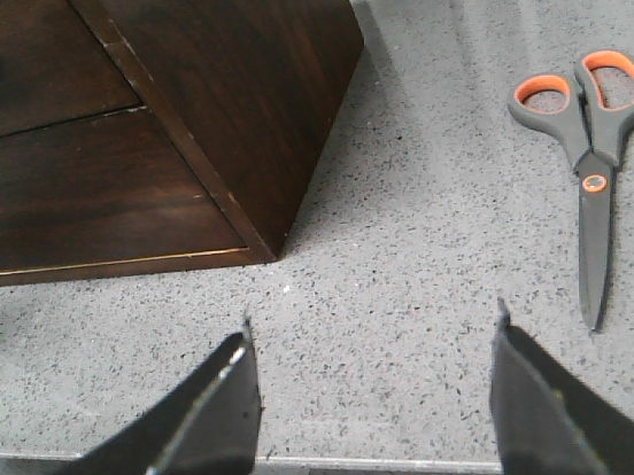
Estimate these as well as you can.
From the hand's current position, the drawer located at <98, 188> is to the left.
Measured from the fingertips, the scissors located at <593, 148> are 225 mm away.
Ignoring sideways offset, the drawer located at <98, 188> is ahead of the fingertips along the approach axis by 200 mm.
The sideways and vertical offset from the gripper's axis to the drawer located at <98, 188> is 148 mm to the left and 24 mm down.
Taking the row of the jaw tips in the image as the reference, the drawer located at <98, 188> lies above it.
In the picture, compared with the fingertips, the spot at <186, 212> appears higher.
